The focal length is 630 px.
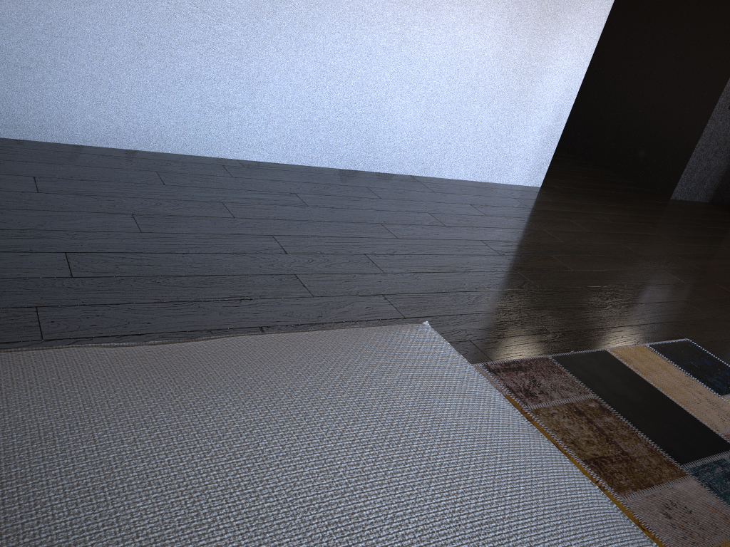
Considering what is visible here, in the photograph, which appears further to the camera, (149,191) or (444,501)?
(149,191)

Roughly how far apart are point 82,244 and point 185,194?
0.64 meters

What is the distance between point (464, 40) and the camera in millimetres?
3378

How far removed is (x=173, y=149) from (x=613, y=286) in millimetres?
2091

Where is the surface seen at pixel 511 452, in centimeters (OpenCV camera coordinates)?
(21, 26, 93)

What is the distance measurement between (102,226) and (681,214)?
4.11 metres

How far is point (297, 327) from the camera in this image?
1.82 m

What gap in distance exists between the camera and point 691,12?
16.0 ft

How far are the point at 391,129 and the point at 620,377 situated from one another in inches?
75.4

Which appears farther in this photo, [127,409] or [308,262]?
[308,262]

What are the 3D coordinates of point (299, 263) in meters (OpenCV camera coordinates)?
(-0.23, -0.05, 2.21)

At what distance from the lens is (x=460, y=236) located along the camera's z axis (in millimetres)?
2904

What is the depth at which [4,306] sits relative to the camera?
5.10 feet

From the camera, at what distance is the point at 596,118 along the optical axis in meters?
5.63

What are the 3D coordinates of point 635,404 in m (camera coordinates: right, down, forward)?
(0.82, 0.38, 1.91)

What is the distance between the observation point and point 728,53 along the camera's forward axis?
15.3ft

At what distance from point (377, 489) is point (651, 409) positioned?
1451mm

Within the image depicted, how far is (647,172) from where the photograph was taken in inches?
206

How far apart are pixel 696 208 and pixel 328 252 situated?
3.84 m

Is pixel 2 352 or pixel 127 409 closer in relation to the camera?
pixel 127 409

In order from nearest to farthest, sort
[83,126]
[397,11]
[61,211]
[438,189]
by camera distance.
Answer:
1. [61,211]
2. [83,126]
3. [397,11]
4. [438,189]

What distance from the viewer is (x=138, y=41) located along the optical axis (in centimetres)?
261

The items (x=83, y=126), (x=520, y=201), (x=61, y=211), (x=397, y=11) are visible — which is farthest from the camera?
(x=520, y=201)
